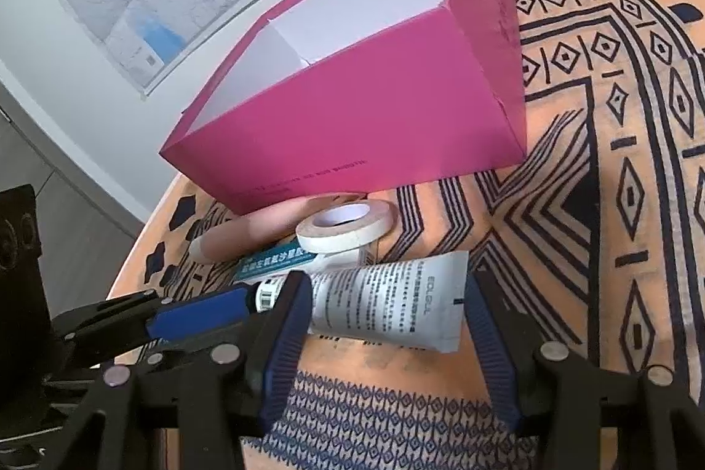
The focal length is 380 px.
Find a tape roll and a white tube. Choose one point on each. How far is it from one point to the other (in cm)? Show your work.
Tape roll: at (344, 227), depth ≈ 21.0 cm
White tube: at (408, 302), depth ≈ 12.0 cm
Gap in the image plane ≈ 3.4 cm
Depth gap = 21.0 - 12.0 = 9.0 cm
Total distance = sqrt(gap in the image plane^2 + depth gap^2) = sqrt(3.4^2 + 9.0^2) = 9.6 cm
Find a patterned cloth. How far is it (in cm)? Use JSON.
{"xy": [696, 211], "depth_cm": 12.7}
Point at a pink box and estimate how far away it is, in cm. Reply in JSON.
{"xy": [385, 75], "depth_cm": 18.0}
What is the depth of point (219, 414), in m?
0.057
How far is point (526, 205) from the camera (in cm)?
18.6
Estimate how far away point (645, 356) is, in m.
0.108
